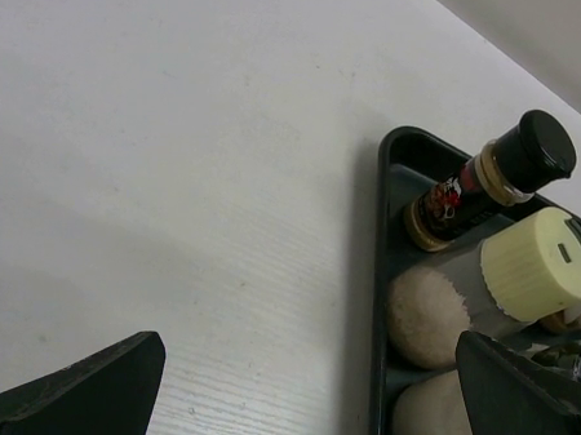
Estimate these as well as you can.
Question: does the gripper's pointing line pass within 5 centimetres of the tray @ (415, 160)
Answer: No.

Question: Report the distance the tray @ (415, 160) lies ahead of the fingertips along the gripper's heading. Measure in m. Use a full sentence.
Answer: In the pointing direction, the distance still to close between the jaws and the tray @ (415, 160) is 0.21 metres.

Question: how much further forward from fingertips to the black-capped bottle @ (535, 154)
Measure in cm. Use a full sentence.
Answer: Moving straight along its axis, the tool tip reaches the level of the black-capped bottle @ (535, 154) after 13 centimetres.

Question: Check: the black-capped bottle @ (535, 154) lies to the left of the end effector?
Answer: No.

